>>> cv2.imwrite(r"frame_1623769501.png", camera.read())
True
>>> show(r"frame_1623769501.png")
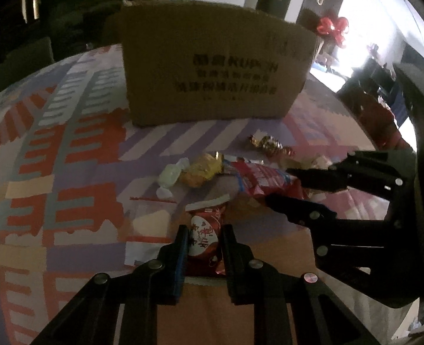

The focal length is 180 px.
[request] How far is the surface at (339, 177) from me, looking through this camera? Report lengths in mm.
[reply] 118
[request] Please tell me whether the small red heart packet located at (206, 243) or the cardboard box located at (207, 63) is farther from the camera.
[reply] cardboard box
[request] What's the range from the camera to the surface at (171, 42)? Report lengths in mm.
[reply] 131
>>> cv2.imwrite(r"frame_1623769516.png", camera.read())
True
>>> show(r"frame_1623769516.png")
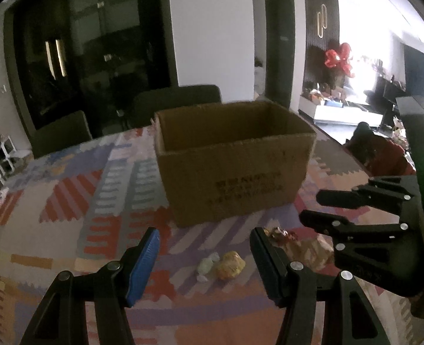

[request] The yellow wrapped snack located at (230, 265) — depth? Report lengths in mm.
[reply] 227
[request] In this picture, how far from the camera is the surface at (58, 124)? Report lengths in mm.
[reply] 592
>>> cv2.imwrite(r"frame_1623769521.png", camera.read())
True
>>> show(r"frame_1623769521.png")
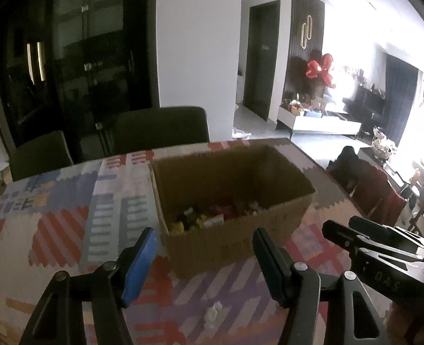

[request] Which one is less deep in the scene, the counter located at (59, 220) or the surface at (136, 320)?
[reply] surface at (136, 320)
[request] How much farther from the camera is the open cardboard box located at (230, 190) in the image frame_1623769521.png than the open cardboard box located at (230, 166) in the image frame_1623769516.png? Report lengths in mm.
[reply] 155
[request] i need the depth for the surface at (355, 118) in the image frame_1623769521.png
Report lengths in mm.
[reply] 2585
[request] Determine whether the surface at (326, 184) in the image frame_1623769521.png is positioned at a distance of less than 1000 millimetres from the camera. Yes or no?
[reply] yes
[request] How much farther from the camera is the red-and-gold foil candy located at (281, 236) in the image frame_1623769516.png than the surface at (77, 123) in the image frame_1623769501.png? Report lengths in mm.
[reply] 58
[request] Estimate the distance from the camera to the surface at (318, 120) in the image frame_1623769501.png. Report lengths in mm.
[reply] 306
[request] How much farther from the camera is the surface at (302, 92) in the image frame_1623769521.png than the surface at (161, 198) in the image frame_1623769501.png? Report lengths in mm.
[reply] 2157
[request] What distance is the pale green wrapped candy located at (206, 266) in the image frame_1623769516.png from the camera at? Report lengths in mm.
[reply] 233
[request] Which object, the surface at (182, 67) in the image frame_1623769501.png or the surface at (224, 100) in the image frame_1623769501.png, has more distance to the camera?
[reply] surface at (224, 100) in the image frame_1623769501.png
